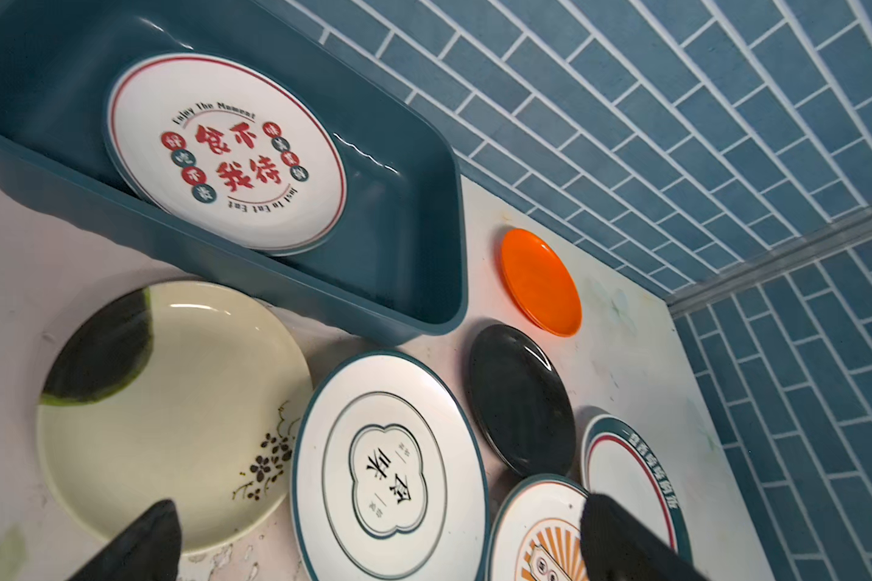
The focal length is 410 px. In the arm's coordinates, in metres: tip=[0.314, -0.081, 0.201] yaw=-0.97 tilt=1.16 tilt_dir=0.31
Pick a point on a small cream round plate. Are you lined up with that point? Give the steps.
Small cream round plate: pixel (538, 574)
Going straight down, the gripper lands at: (179, 558)
Offset right in the picture ≈ 0.290 m
Offset up in the picture ≈ -0.007 m
Picture right, in the arm's axes = (cos(yaw), sin(yaw)) = (cos(-0.97), sin(-0.97)) = (0.565, -0.825)
Picture up, in the arm's axes = (-sin(yaw), cos(yaw)) = (0.825, 0.565)
Move = offset right × picture right + offset up × picture up = 0.290 × (0.565, -0.825) + (-0.007) × (0.825, 0.565) = (0.158, -0.243) m
Goal = tip + move = (0.314, -0.081) + (0.158, -0.243) = (0.472, -0.324) m
Length of the move = √(0.158² + (-0.243)²) = 0.290 m
Lined up (within 0.02 m)? 0.290 ≥ 0.02, so no
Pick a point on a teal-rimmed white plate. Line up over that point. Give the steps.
Teal-rimmed white plate: pixel (388, 468)
Going straight down, the gripper lands at: (179, 558)
Offset right in the picture ≈ 0.135 m
Offset up in the picture ≈ 0.055 m
Picture right, in the arm's axes = (cos(yaw), sin(yaw)) = (cos(-0.97), sin(-0.97)) = (0.565, -0.825)
Picture up, in the arm's axes = (-sin(yaw), cos(yaw)) = (0.825, 0.565)
Move = offset right × picture right + offset up × picture up = 0.135 × (0.565, -0.825) + 0.055 × (0.825, 0.565) = (0.122, -0.080) m
Goal = tip + move = (0.314, -0.081) + (0.122, -0.080) = (0.436, -0.161) m
Length of the move = √(0.122² + (-0.080)²) = 0.146 m
Lined up already (within 0.02 m)? 0.146 ≥ 0.02, so no
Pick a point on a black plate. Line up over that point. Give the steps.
Black plate: pixel (518, 397)
Going straight down, the gripper lands at: (179, 558)
Offset right in the picture ≈ 0.299 m
Offset up in the picture ≈ 0.136 m
Picture right, in the arm's axes = (cos(yaw), sin(yaw)) = (cos(-0.97), sin(-0.97)) = (0.565, -0.825)
Picture up, in the arm's axes = (-sin(yaw), cos(yaw)) = (0.825, 0.565)
Move = offset right × picture right + offset up × picture up = 0.299 × (0.565, -0.825) + 0.136 × (0.825, 0.565) = (0.281, -0.170) m
Goal = tip + move = (0.314, -0.081) + (0.281, -0.170) = (0.595, -0.251) m
Length of the move = √(0.281² + (-0.170)²) = 0.328 m
Lined up already (within 0.02 m)? 0.328 ≥ 0.02, so no
